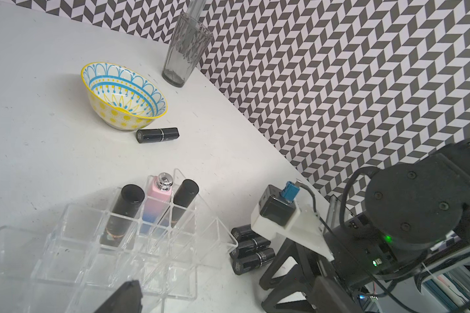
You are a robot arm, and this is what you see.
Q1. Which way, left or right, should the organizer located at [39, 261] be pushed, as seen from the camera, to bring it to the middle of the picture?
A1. right

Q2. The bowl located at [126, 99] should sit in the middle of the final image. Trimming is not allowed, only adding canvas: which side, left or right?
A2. left

